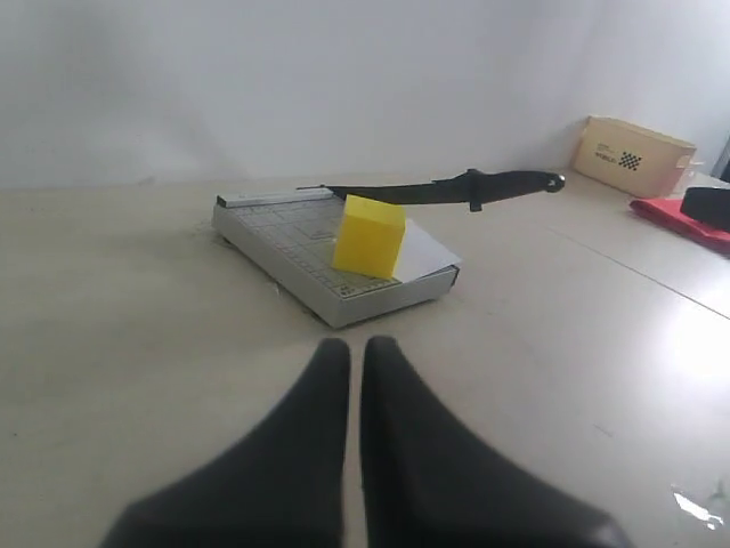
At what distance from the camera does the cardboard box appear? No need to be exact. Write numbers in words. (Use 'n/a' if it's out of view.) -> One hundred thirty-two centimetres
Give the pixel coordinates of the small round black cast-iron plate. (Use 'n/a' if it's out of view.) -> n/a
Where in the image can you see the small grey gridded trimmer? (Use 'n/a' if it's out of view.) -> (285, 233)
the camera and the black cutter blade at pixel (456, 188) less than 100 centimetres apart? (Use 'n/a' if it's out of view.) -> Yes
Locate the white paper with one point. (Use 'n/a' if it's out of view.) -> (428, 249)
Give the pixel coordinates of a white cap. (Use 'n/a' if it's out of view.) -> n/a
